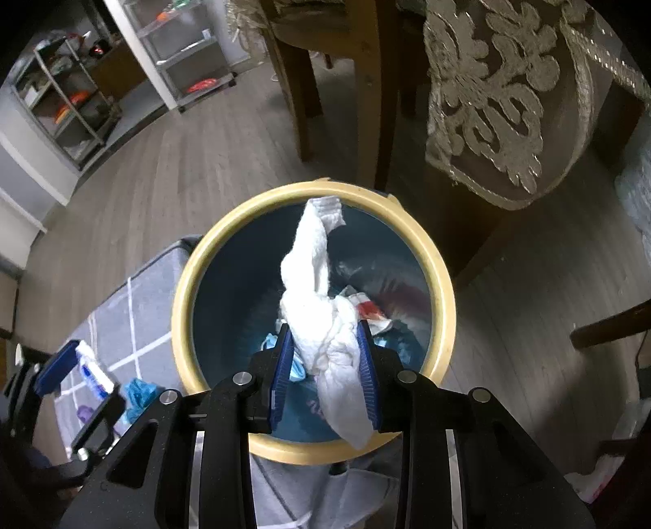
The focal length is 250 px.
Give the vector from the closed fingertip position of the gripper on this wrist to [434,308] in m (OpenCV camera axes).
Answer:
(0.087, -0.004, 0.060)

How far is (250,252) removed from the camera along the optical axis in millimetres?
285

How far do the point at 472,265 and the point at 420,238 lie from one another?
8.9 cm

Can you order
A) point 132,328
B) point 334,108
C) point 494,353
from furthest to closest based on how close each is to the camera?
point 334,108
point 494,353
point 132,328

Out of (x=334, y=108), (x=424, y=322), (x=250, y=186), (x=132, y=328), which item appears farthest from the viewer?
(x=334, y=108)

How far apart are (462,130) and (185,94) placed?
1.45m

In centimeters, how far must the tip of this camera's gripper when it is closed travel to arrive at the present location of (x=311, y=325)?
2.5

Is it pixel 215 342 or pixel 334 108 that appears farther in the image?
pixel 334 108

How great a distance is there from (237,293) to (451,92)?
30.5cm

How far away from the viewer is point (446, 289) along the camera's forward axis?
18.4 cm

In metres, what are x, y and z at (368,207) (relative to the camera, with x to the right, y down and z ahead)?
(0.040, -0.058, 0.232)

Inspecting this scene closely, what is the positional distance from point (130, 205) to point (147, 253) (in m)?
0.33

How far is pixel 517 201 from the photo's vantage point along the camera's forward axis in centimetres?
12.5

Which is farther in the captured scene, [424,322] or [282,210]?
[282,210]

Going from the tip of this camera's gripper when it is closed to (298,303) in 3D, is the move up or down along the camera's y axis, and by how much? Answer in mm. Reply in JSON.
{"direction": "up", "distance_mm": 20}

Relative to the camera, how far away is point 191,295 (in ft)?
0.75

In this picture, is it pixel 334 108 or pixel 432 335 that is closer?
pixel 432 335

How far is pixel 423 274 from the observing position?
0.685 ft

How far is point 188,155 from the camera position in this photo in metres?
0.77

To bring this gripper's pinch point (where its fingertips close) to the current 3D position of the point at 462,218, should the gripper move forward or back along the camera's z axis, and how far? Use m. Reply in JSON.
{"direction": "forward", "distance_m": 0.067}

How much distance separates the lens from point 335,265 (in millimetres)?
375

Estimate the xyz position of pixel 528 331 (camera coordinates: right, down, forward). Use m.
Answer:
(0.413, 0.129, 0.376)

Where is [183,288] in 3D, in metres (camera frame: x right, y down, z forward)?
(-0.146, 0.020, 0.226)

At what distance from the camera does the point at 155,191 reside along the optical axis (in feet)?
2.40

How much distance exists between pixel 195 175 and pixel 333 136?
0.46 metres

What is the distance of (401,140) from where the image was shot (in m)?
0.62

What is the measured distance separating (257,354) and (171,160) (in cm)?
101.7
